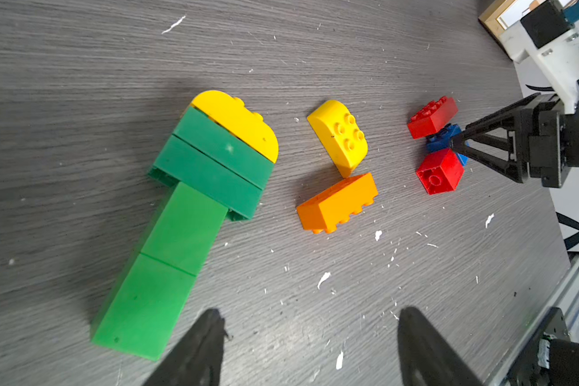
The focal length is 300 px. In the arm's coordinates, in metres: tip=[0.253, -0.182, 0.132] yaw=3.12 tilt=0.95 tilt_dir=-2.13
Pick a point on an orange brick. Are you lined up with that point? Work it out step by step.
Orange brick: at (326, 211)
Spot straight below the gripper: (197, 294)
Offset right in the image ≈ 0.078 m
Offset up in the image ≈ 0.051 m
Image right, in the arm's axes = (cos(yaw), sin(yaw)) = (cos(3.12), sin(3.12)) = (-1.000, 0.022)
Image up, in the arm's axes = (-sin(yaw), cos(yaw)) = (-0.022, -1.000)
Move = offset right × image right + offset up × image up = 0.078 × (-1.000, 0.022) + 0.051 × (-0.022, -1.000) = (-0.079, -0.049) m
Goal = tip + move = (0.253, -0.182) + (-0.079, -0.049) = (0.174, -0.231) m
Distance to move = √((-0.079)² + (-0.049)²) = 0.093 m
Lined up (within 0.02 m)? 0.093 ≥ 0.02, so no
